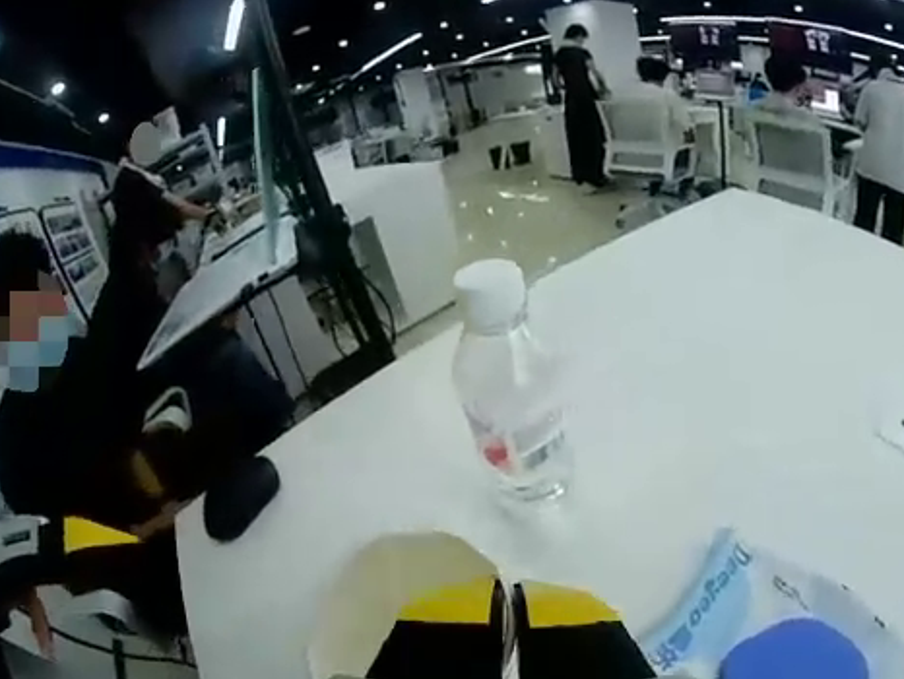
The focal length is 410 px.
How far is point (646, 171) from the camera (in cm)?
235.6
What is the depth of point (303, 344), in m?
1.636
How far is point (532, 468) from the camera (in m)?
0.236
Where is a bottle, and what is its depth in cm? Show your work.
Pixel: (505, 371)
Edge pixels: (459, 398), (557, 365)
Size in the image = sqrt((557 - 459)**2 + (398 - 365)**2) = 103 px
Real size ~ 5.5 cm
Depth = focal length * real size / size in the image = 410 * 5.5 / 103 = 21.9 cm
